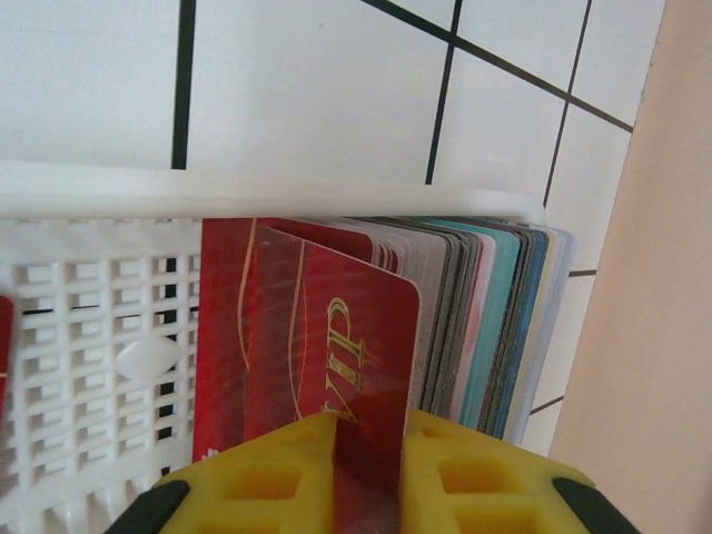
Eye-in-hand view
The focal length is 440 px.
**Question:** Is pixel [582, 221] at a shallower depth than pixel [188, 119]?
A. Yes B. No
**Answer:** B.

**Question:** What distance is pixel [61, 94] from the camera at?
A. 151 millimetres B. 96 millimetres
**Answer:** B.

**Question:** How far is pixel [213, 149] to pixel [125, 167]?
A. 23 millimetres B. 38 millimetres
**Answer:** A.

